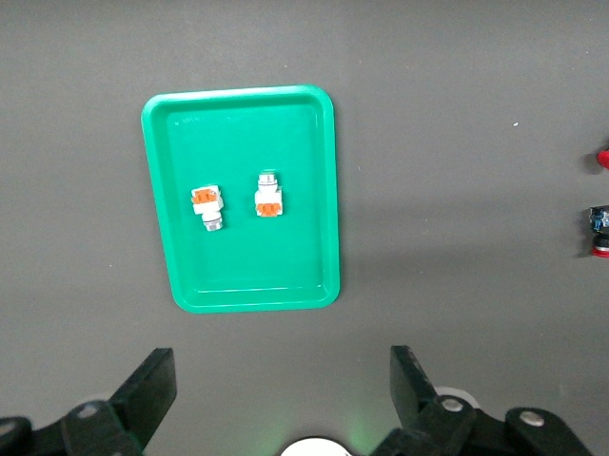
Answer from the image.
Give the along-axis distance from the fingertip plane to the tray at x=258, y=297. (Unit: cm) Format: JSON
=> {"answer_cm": 42.5}
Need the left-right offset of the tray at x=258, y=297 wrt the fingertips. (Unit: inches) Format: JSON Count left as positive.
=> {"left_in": 2.7}
